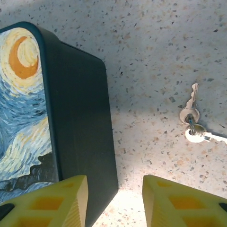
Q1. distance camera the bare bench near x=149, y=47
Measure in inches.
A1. 5.5 in.

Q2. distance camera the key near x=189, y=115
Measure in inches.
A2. 5.2 in.

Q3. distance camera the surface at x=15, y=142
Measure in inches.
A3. 3.8 in.

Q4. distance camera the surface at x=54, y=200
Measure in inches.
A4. 2.8 in.

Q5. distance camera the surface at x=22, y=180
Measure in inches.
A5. 3.8 in.

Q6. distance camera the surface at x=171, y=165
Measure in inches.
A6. 5.6 in.

